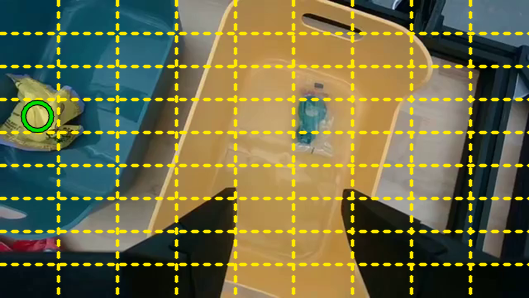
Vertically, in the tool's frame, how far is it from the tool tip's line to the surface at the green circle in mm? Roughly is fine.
9 mm up
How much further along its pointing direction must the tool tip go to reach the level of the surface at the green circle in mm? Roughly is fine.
Approximately 108 mm
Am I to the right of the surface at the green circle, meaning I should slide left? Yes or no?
Yes
